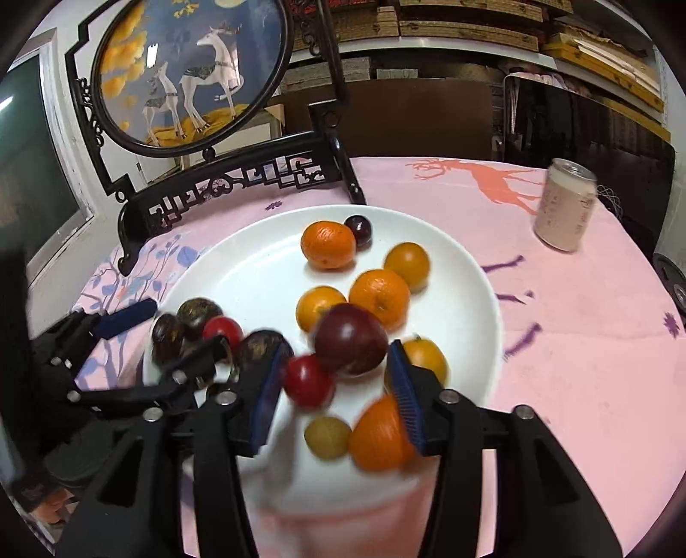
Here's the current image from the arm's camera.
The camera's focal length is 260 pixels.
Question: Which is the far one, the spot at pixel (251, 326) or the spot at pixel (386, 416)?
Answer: the spot at pixel (251, 326)

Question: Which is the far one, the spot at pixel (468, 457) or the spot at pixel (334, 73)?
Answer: the spot at pixel (334, 73)

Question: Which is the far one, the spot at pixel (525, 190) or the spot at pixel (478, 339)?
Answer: the spot at pixel (525, 190)

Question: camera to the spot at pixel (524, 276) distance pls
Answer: 19.8 cm

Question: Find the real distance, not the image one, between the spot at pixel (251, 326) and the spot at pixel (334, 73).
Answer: 31.9 cm

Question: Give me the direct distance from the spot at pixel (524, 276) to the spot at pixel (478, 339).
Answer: 10.8 cm

